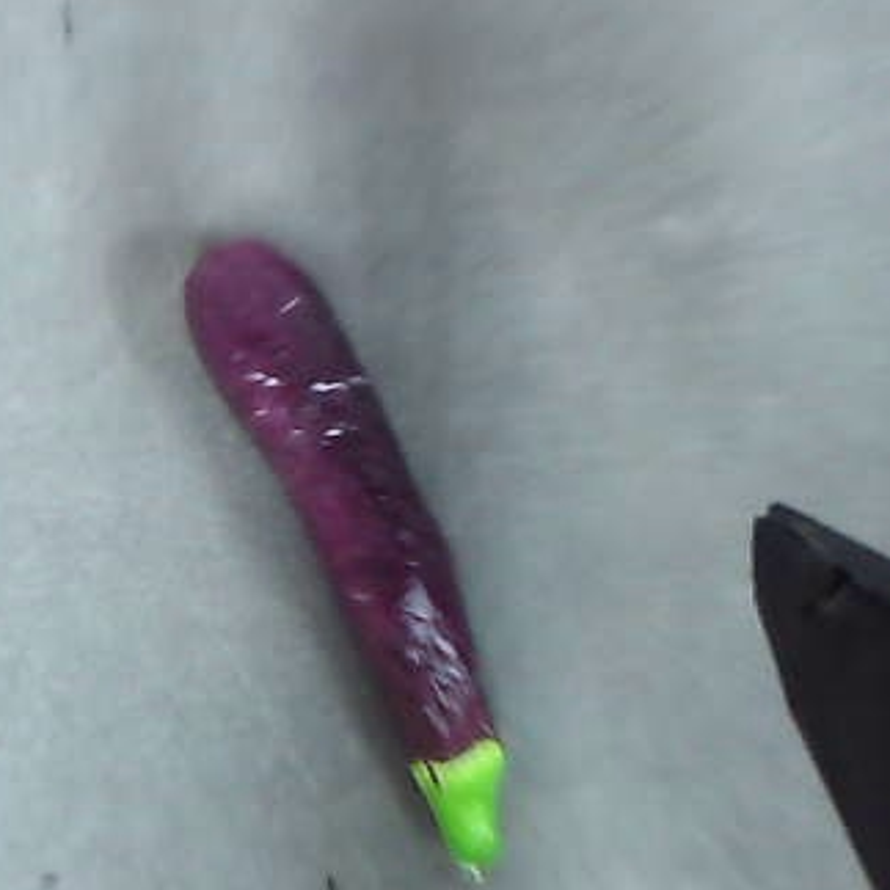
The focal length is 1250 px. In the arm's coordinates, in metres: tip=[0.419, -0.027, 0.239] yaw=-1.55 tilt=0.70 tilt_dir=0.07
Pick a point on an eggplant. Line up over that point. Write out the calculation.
Eggplant: at (334, 467)
Spot straight below the gripper: (367, 663)
Offset right in the picture: about -0.008 m
Offset up in the picture: about 0.048 m
Picture right, in the arm's axes = (cos(yaw), sin(yaw)) = (cos(-1.55), sin(-1.55)) = (0.021, -1.000)
Picture up, in the arm's axes = (-sin(yaw), cos(yaw)) = (1.000, 0.021)
Move = offset right * picture right + offset up * picture up = -0.008 * (0.021, -1.000) + 0.048 * (1.000, 0.021) = (0.048, 0.009) m
Goal = tip + move = (0.419, -0.027) + (0.048, 0.009) = (0.467, -0.018) m
Length of the move = sqrt(0.048^2 + 0.009^2) = 0.049 m
Lined up to begin with (within 0.02 m)? 0.049 >= 0.02, so no
